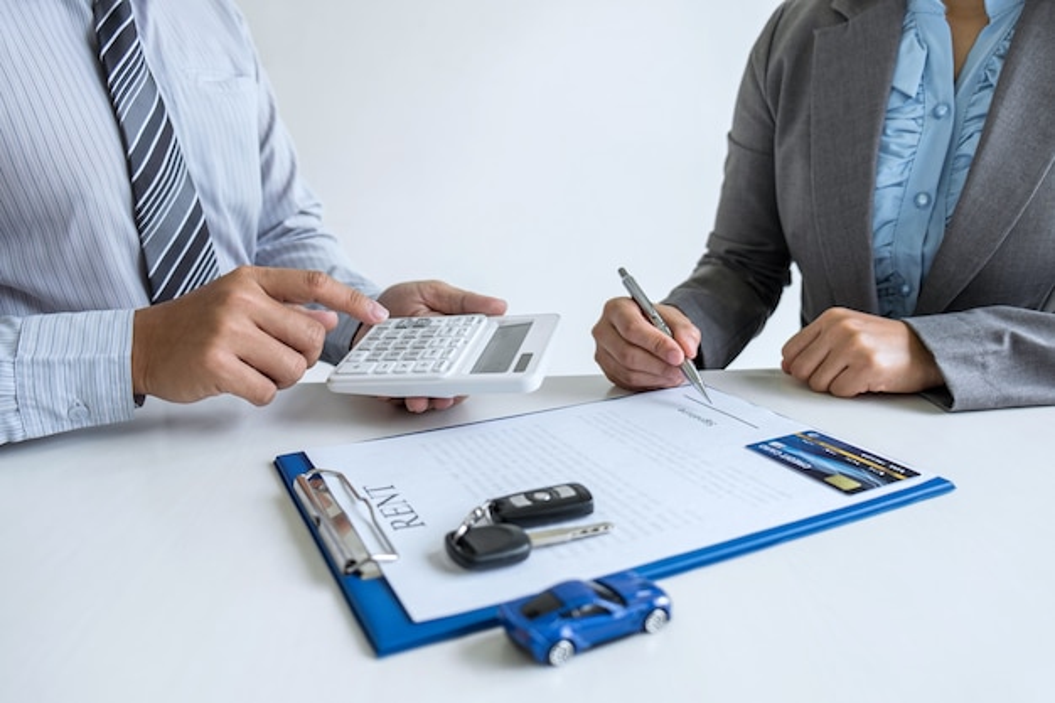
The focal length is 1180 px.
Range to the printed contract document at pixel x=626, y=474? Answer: approximately 621 millimetres
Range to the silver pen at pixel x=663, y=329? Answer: approximately 781 millimetres
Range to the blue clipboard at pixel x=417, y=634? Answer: approximately 479 millimetres
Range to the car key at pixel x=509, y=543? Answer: approximately 520 millimetres
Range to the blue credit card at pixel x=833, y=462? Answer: approximately 638 millimetres
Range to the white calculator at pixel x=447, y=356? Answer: approximately 713 millimetres
